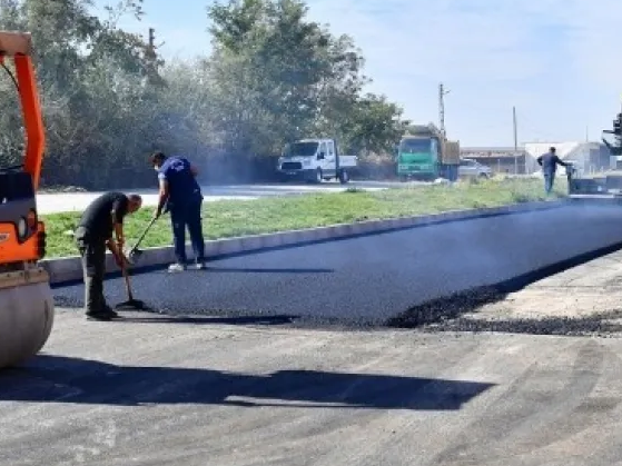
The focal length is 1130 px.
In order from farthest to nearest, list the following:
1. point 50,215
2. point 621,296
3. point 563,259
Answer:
point 50,215
point 563,259
point 621,296

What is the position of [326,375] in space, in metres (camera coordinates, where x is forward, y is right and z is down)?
(6.75, 0.09, 0.85)

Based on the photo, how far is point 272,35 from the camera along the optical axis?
4881 centimetres

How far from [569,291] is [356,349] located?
3.62m

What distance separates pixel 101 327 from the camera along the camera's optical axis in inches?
341

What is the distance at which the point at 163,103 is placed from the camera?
36.4m

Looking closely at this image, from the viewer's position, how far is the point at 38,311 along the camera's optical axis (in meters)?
6.61

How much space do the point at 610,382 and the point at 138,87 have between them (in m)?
29.0

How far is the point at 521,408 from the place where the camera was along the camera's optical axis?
19.0ft

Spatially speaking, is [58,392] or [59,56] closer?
[58,392]

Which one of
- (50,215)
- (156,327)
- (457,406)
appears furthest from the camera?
(50,215)

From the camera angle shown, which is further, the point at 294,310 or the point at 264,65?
the point at 264,65

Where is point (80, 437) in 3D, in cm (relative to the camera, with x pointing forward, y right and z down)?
(528, -107, 95)

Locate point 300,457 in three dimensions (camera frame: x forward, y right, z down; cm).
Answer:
(492, -4, 97)

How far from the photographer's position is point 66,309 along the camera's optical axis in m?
9.57

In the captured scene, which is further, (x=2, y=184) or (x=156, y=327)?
(x=156, y=327)

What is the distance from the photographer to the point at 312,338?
810cm

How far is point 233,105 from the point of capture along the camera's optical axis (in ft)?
142

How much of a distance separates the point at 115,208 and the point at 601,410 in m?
4.64

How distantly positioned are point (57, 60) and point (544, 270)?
22.6 m

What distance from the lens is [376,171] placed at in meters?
53.8

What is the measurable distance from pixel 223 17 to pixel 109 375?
45205 mm

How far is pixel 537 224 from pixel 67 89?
1649 centimetres
